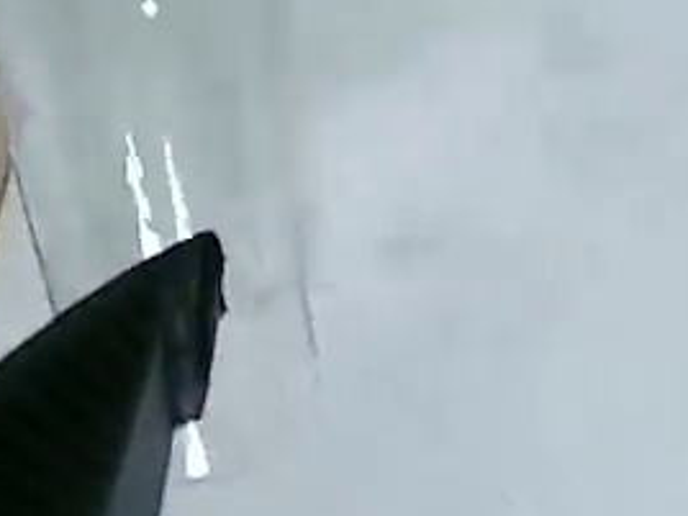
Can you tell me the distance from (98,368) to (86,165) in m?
0.108

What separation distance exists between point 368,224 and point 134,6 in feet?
0.186

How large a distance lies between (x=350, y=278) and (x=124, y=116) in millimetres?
51

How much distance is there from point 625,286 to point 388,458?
0.197 ft

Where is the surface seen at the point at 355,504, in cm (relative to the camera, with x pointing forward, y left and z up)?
(24.3, -0.2, -5.0)

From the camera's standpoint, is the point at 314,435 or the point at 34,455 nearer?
the point at 34,455

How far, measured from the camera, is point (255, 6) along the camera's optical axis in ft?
0.625

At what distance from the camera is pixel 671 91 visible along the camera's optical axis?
19.0 centimetres

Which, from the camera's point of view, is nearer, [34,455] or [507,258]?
[34,455]

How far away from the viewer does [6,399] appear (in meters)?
0.107

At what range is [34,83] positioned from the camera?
20.6 cm

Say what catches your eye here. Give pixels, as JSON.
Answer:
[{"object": "clear bottle", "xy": [129, 109]}]

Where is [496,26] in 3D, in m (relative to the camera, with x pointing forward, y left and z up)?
(0.187, -0.025, 0.038)

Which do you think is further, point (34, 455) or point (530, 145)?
point (530, 145)

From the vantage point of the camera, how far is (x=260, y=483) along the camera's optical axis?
0.800 ft

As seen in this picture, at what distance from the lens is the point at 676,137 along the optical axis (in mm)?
194

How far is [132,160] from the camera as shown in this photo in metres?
0.211

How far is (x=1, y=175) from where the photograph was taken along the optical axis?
0.741 feet
